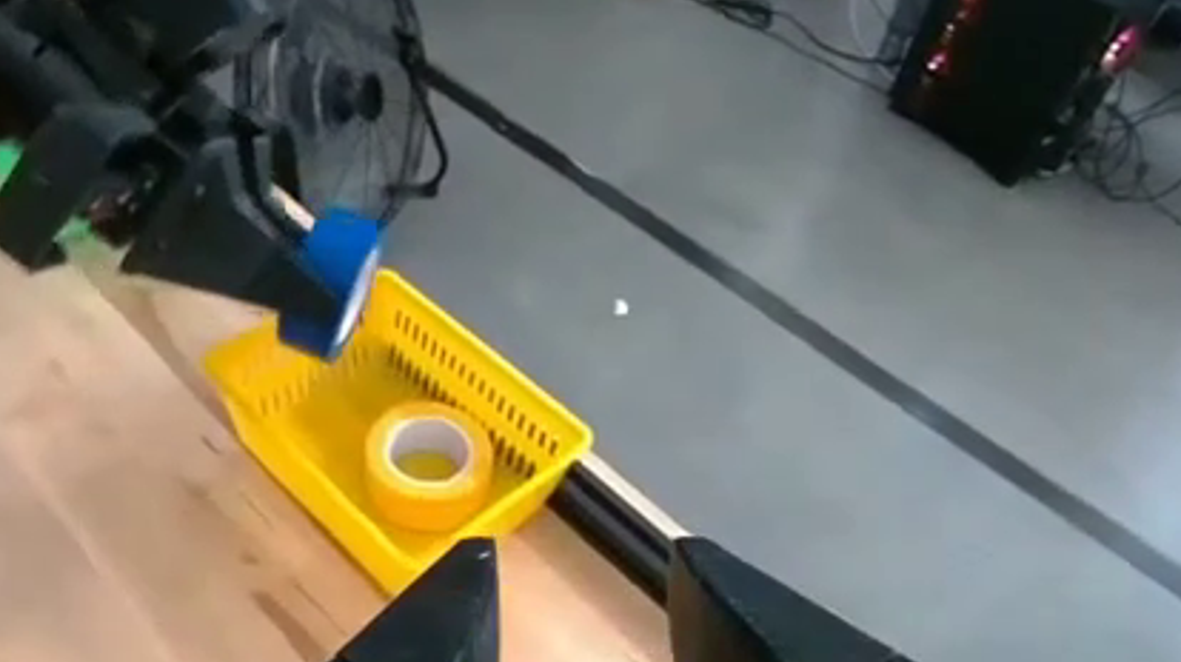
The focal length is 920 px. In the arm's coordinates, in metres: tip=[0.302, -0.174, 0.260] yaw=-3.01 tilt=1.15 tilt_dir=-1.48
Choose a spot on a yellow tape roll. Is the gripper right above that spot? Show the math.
Yellow tape roll: at (429, 460)
Where the gripper would land: below the image
Gap right in the image ≈ -0.028 m
Gap up in the image ≈ 0.243 m
Image right, in the arm's axes = (cos(yaw), sin(yaw)) = (cos(-3.01), sin(-3.01)) = (-0.991, -0.131)
Image up, in the arm's axes = (-sin(yaw), cos(yaw)) = (0.131, -0.991)
Move = gap right × image right + gap up × image up = -0.028 × (-0.991, -0.131) + 0.243 × (0.131, -0.991) = (0.060, -0.237) m
New position = tip + move = (0.302, -0.174) + (0.060, -0.237) = (0.362, -0.411) m
Distance to move = √(0.060² + (-0.237)²) = 0.244 m
Lined up (within 0.02 m)? 0.244 ≥ 0.02, so no
